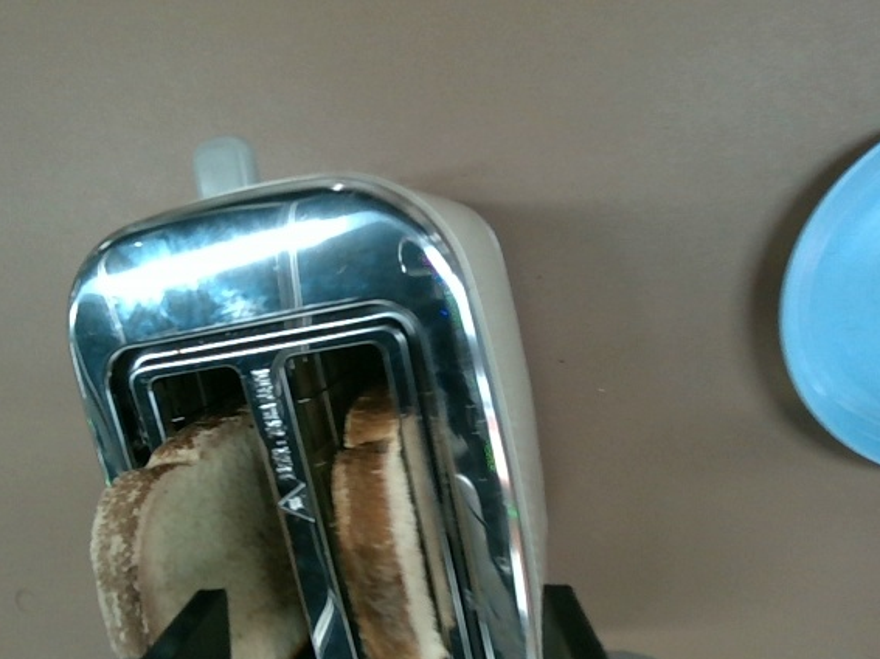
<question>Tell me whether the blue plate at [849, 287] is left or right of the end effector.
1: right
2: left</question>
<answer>1</answer>
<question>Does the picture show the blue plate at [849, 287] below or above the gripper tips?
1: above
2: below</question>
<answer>1</answer>
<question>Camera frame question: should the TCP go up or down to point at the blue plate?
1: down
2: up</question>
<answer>2</answer>
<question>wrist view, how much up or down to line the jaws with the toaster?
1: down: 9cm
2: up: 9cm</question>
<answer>2</answer>
